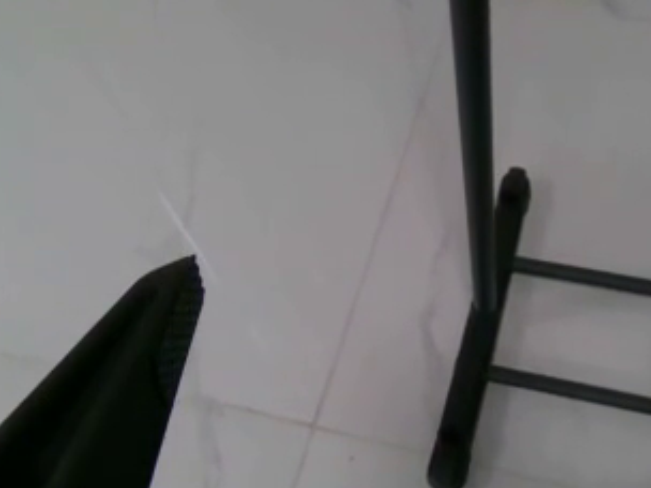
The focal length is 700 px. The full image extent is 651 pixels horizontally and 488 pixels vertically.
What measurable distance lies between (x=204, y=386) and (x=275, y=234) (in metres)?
0.216

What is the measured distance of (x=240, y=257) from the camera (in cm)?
90.9

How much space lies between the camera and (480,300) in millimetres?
741

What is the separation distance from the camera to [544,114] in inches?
36.79

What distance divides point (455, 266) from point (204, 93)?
47.7 centimetres

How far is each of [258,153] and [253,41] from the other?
0.218 meters

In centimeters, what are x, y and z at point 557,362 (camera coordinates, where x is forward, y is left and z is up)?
(75.0, -26.2, -13.3)

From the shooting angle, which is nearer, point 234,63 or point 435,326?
point 435,326

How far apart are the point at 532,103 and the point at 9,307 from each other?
2.427ft

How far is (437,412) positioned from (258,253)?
312 millimetres

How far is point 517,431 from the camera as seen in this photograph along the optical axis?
0.720 m

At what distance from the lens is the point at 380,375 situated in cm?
78.8

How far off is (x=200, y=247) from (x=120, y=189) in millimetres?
169

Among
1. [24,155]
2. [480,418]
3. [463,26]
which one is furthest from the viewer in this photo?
[24,155]

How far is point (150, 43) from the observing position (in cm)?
114.9

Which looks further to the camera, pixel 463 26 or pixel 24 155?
pixel 24 155

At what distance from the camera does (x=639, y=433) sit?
2.265 ft

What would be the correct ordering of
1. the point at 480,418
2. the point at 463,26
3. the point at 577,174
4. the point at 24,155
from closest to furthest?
the point at 463,26 < the point at 480,418 < the point at 577,174 < the point at 24,155

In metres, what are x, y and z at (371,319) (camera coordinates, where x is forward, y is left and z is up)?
(0.826, -0.058, -0.091)

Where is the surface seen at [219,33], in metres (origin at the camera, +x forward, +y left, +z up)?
(1.136, 0.159, 0.327)

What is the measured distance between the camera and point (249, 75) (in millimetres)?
1075

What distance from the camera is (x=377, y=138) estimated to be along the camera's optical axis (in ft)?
3.181
